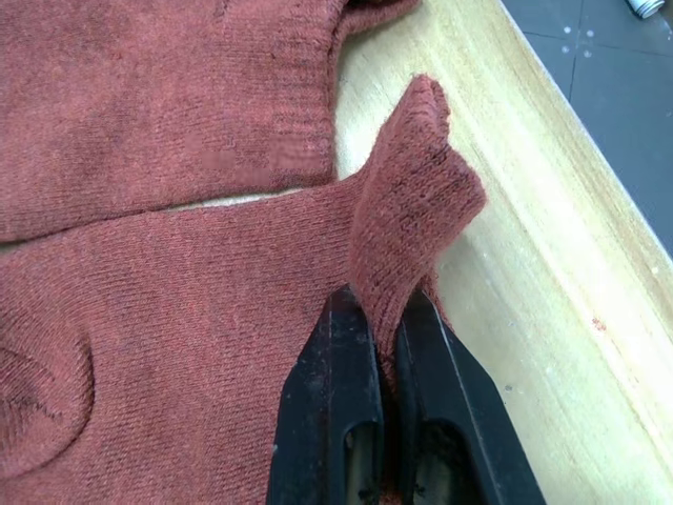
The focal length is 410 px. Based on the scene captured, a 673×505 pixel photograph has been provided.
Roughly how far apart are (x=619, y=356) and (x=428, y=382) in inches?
3.59

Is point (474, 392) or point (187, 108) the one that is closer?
point (474, 392)

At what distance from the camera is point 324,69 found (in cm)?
11.4

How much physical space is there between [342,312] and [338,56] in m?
0.08

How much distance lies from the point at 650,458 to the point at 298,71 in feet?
0.48

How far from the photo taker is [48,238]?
112mm

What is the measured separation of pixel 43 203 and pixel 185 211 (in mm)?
41

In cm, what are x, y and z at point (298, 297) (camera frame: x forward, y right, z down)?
(10.2, -1.0, 1.2)

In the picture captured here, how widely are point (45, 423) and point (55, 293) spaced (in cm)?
3.3

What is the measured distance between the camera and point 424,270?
6.9 centimetres

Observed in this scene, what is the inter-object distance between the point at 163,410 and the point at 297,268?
48 mm

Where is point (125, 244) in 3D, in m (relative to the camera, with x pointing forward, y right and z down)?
(0.107, -0.055, -0.001)

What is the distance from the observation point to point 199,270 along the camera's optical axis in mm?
106

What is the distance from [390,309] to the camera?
0.07 meters

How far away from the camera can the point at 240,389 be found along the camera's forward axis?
0.10 meters

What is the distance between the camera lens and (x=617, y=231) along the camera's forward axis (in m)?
0.12

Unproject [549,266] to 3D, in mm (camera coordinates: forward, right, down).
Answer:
(124, 64, 5)

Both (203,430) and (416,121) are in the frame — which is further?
(203,430)

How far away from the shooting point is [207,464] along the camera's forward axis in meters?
0.09

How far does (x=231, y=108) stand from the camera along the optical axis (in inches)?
4.43

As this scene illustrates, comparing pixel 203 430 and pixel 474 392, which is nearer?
pixel 474 392
